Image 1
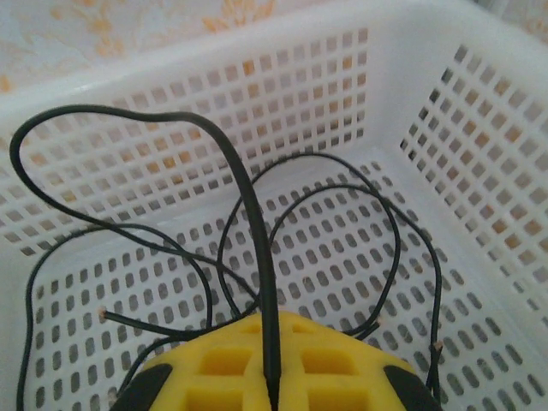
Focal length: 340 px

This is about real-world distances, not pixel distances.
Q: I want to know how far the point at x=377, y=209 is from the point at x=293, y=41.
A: 12.0 cm
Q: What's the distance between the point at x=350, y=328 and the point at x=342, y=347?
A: 12.9 cm
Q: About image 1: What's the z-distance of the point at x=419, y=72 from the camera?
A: 21.0 cm
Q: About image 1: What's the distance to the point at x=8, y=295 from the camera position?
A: 20.3 cm
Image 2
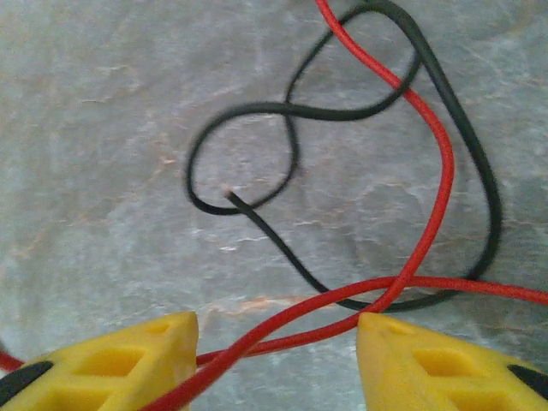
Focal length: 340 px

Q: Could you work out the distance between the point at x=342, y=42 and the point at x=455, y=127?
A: 5.5 cm
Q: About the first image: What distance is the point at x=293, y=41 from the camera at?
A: 19.0 cm
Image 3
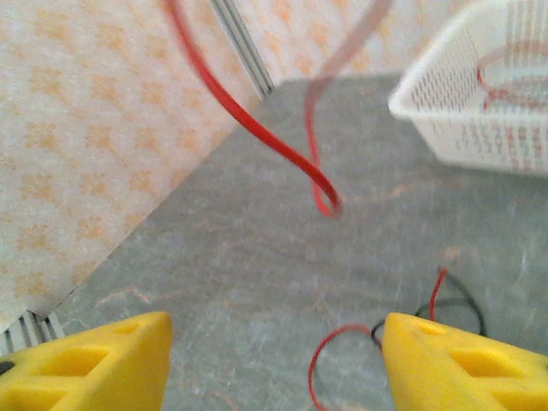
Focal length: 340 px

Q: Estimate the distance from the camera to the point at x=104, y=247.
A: 70.8 cm
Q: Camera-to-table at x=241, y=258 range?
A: 47.4 cm
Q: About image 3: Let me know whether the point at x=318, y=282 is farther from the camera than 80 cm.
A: Nope
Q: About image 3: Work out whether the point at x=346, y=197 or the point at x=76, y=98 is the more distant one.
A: The point at x=76, y=98
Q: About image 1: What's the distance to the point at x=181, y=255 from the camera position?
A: 21.5 cm
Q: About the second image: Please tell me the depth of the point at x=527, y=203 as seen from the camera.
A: 9.5 cm
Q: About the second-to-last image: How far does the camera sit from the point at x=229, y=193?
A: 17.0 cm
